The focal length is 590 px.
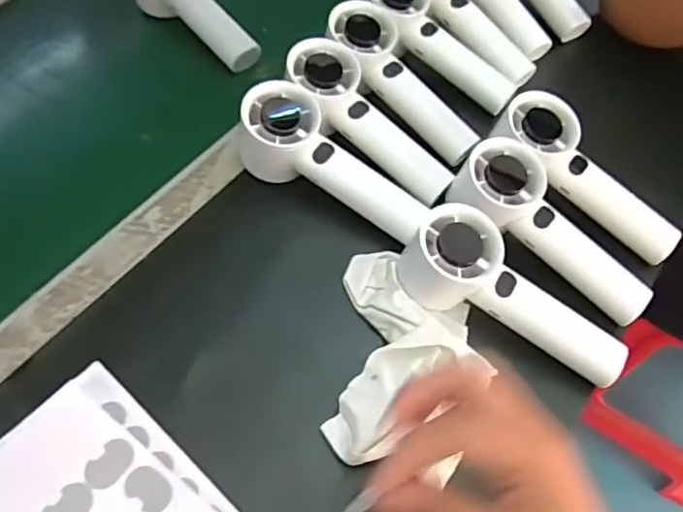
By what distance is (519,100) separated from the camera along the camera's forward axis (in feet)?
1.478

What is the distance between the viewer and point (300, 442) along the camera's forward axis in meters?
0.362

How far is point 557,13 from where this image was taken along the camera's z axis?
1.886 ft

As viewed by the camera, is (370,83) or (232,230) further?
(370,83)

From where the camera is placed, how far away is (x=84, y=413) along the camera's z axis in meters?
0.353

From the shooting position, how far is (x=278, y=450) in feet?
1.181

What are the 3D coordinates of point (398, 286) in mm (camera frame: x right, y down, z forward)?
(39, 21, 409)

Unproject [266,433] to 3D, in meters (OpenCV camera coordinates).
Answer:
(-0.047, 0.111, 0.366)

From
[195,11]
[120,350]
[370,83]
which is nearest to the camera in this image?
[120,350]

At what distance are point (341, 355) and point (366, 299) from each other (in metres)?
0.044

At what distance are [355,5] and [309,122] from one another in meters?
0.128

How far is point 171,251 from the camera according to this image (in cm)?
43.0

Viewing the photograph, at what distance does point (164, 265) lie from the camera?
0.423 m

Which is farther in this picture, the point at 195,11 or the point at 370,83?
the point at 195,11

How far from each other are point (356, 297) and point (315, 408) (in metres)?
0.083

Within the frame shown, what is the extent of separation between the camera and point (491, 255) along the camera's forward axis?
0.384 m

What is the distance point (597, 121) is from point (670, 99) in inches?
2.60

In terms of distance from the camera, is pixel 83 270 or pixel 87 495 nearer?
pixel 87 495

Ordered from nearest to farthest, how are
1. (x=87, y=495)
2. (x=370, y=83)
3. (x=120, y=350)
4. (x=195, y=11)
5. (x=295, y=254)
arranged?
1. (x=87, y=495)
2. (x=120, y=350)
3. (x=295, y=254)
4. (x=370, y=83)
5. (x=195, y=11)

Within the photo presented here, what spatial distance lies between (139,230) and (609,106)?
1.456 feet

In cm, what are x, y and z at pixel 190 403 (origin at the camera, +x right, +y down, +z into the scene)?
(-9.5, 9.3, 37.3)

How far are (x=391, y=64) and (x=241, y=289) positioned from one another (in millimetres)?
226

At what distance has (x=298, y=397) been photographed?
14.88 inches
